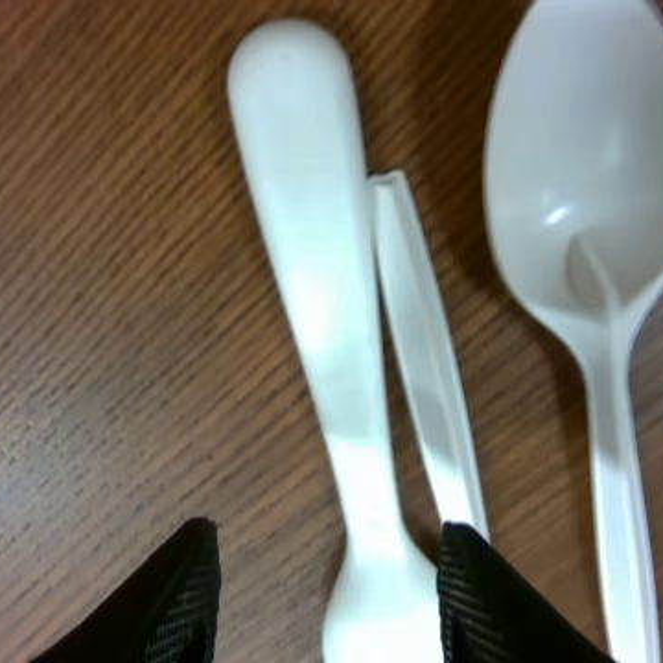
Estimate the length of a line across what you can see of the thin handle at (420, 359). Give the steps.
True size: about 1.1 cm
Opposite edges: (398, 365), (453, 352)
Size in the image = sqrt((453 - 398)^2 + (365 - 352)^2) = 57 px
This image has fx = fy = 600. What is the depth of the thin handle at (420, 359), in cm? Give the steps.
Depth = focal length * true size / size in the image = 600 * 1.1 / 57 = 11.6 cm
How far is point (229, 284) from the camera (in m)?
0.121
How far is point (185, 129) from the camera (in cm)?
11.3
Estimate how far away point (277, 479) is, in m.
0.131
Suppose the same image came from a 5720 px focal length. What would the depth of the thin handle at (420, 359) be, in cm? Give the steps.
Depth = focal length * true size / size in the image = 5720 * 1.1 / 57 = 110.4 cm
